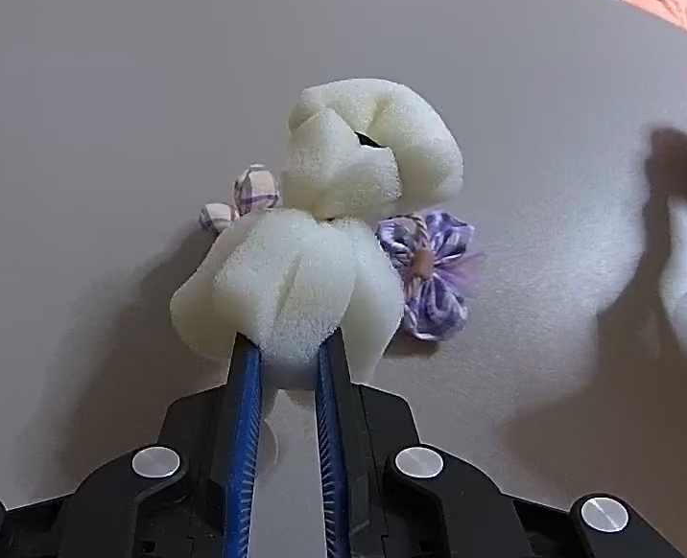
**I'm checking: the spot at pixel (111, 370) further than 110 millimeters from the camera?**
Yes

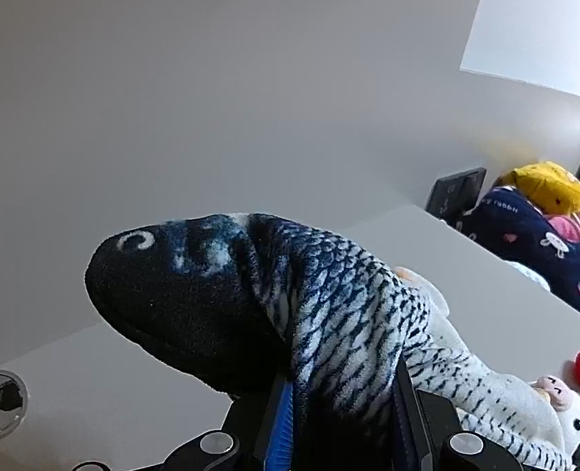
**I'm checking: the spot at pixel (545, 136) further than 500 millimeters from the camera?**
Yes

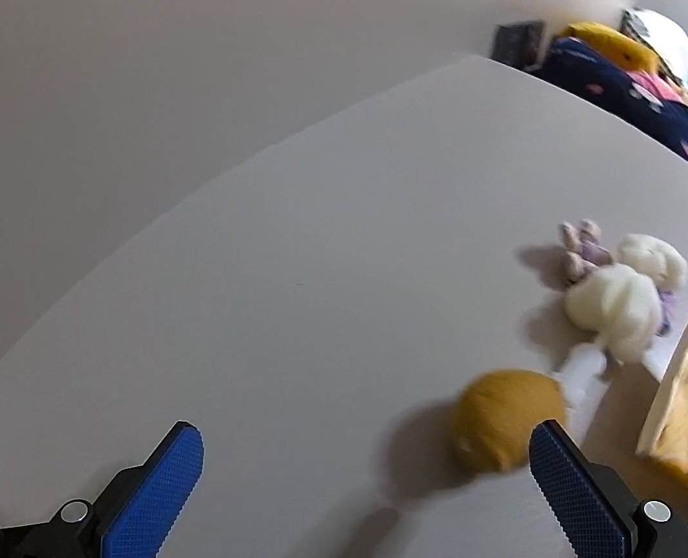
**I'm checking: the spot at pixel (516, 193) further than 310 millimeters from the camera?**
No

